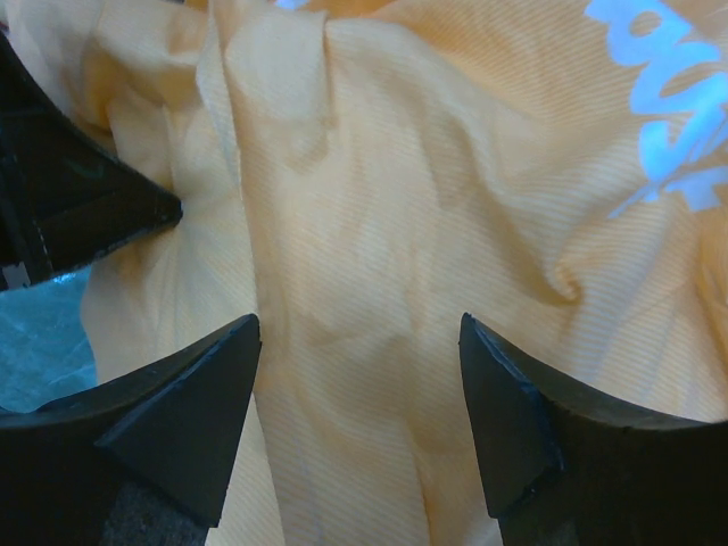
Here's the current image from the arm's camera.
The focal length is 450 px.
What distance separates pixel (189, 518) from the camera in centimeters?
9.4 cm.

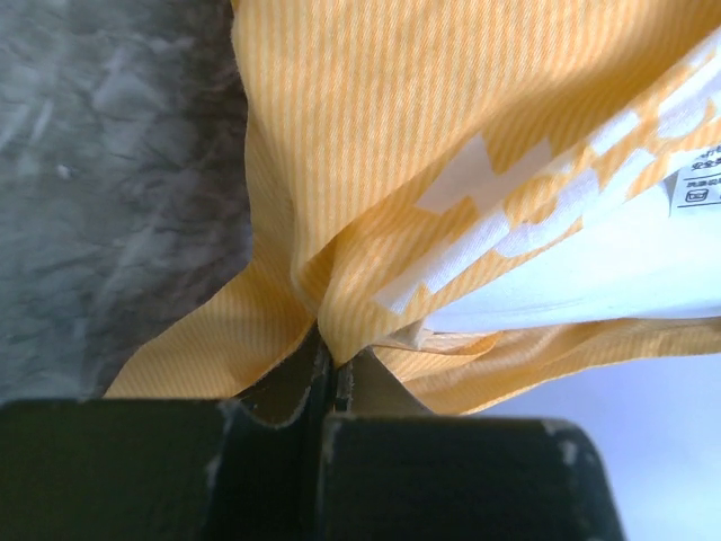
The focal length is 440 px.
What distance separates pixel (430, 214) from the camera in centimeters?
10.6 cm.

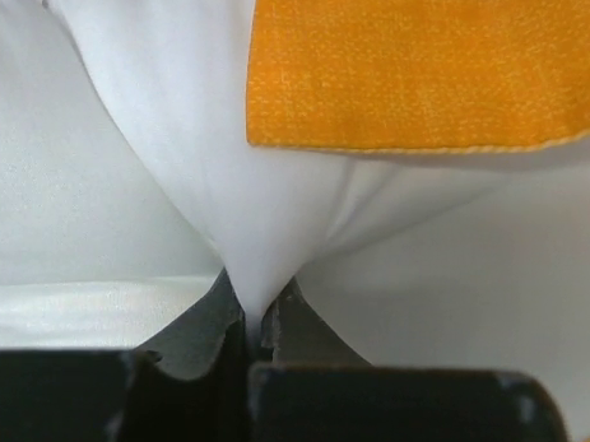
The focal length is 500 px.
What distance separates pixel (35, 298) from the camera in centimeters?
12.6 cm.

